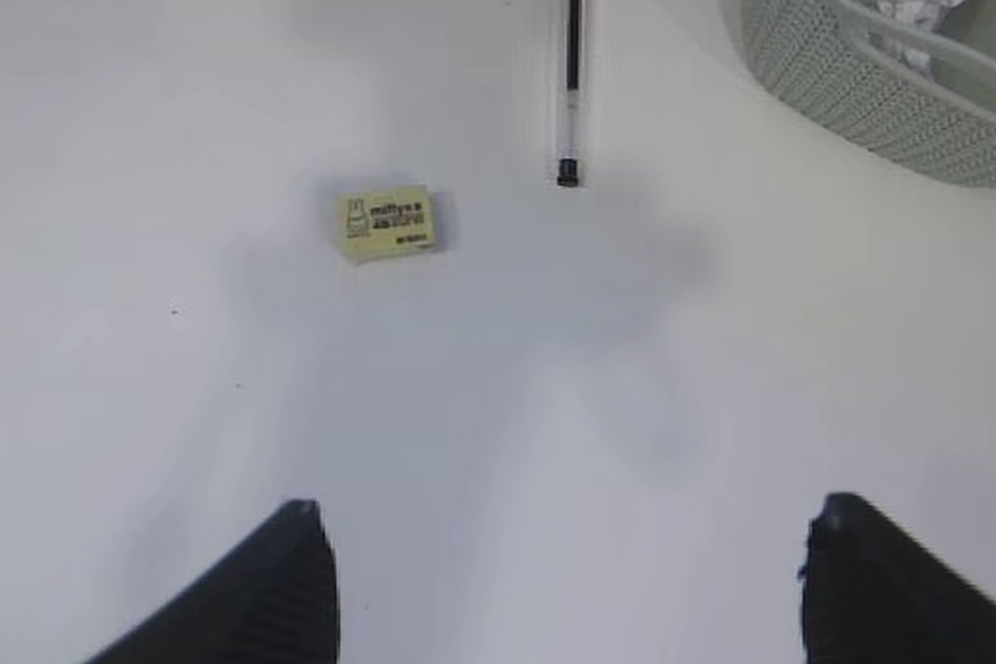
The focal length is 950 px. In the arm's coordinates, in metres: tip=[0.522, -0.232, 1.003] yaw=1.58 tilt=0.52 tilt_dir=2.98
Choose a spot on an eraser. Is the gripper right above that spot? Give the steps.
Eraser: at (385, 225)
Spot straight below the gripper: (496, 452)
Error right in the picture ≈ -0.038 m
Error up in the picture ≈ 0.078 m
Picture right, in the arm's axes = (cos(yaw), sin(yaw)) = (cos(1.58), sin(1.58)) = (-0.009, 1.000)
Picture up, in the arm's axes = (-sin(yaw), cos(yaw)) = (-1.000, -0.009)
Move = error right * picture right + error up * picture up = -0.038 * (-0.009, 1.000) + 0.078 * (-1.000, -0.009) = (-0.078, -0.039) m
Goal = tip + move = (0.522, -0.232) + (-0.078, -0.039) = (0.444, -0.271) m
Length of the move = sqrt((-0.078)^2 + (-0.039)^2) = 0.087 m
Lined up (within 0.02 m)? 0.087 >= 0.02, so no
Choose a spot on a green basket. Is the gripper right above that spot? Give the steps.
Green basket: at (979, 128)
Spot straight below the gripper: (496, 452)
Error right in the picture ≈ 0.148 m
Error up in the picture ≈ 0.102 m
Picture right, in the arm's axes = (cos(yaw), sin(yaw)) = (cos(1.58), sin(1.58)) = (-0.009, 1.000)
Picture up, in the arm's axes = (-sin(yaw), cos(yaw)) = (-1.000, -0.009)
Move = error right * picture right + error up * picture up = 0.148 * (-0.009, 1.000) + 0.102 * (-1.000, -0.009) = (-0.103, 0.147) m
Goal = tip + move = (0.522, -0.232) + (-0.103, 0.147) = (0.419, -0.085) m
Length of the move = sqrt((-0.103)^2 + 0.147^2) = 0.179 m
Lined up (within 0.02 m)? 0.179 >= 0.02, so no
